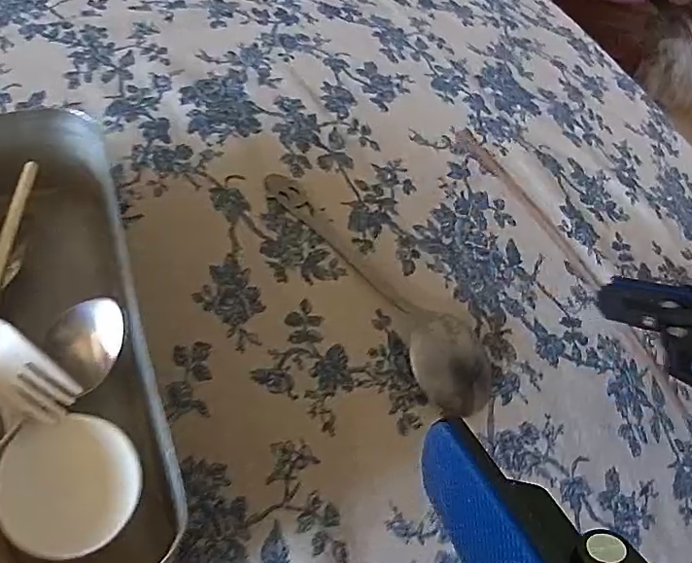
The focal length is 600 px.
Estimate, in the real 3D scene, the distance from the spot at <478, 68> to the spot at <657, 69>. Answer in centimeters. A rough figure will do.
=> 146
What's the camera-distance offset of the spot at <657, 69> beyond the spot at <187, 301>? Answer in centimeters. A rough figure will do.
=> 129
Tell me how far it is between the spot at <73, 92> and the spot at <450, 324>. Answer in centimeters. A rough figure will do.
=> 26
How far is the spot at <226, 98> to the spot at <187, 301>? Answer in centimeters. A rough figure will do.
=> 15
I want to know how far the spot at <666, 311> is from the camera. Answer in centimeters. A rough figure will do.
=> 25
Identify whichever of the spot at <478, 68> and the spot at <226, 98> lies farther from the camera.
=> spot at <478, 68>
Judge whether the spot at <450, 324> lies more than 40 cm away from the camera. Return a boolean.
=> False
